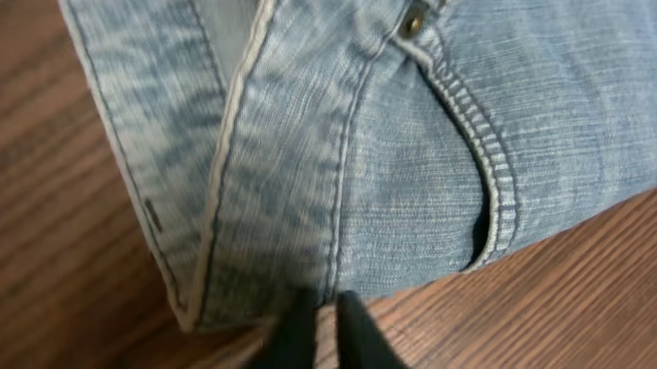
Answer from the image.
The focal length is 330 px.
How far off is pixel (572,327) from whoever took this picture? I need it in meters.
About 0.149m.
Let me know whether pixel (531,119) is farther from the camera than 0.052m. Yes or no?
Yes.
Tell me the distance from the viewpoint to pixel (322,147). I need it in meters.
About 0.100m.
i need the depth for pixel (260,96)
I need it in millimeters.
About 95mm.
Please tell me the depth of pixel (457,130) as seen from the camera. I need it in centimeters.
About 10.9cm.
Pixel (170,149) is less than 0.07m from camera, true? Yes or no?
No.
